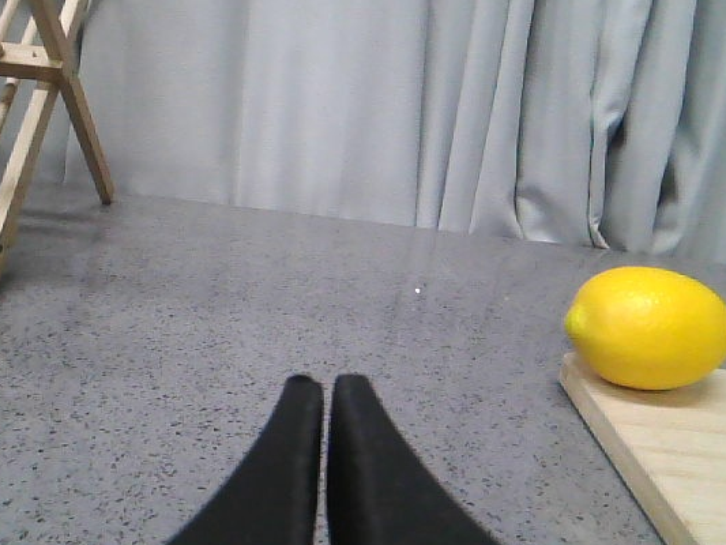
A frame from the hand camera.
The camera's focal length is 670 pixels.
L/R offset from the fingertips to the yellow lemon = 16 cm right.
the yellow lemon along-axis offset from the gripper tips = 19 cm.
